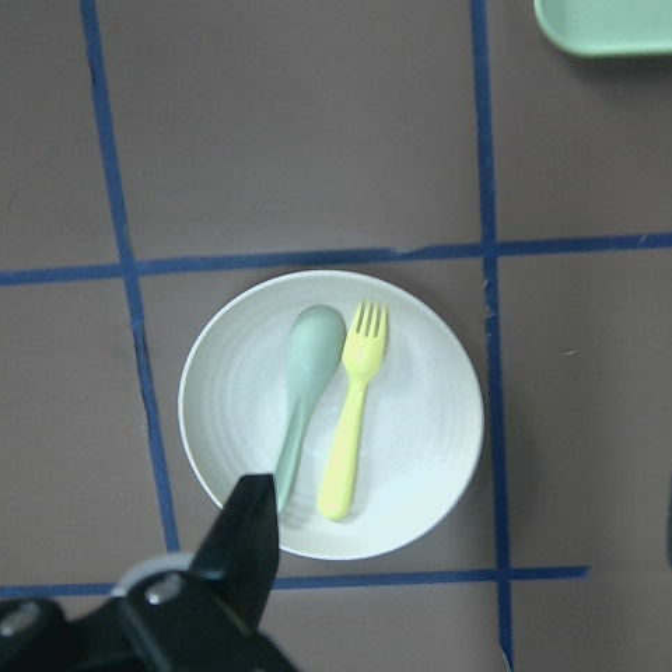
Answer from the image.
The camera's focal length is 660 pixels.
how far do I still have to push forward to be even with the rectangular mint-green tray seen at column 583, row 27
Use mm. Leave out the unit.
278
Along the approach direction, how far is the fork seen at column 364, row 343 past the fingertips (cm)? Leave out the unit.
26.2
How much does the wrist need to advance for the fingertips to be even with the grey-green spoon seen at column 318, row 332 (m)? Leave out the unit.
0.264
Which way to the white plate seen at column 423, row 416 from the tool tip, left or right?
left
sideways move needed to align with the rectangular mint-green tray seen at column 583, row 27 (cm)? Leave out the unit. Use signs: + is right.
7.8
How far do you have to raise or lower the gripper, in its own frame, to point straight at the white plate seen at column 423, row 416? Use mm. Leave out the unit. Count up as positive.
-77
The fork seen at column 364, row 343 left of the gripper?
Yes.
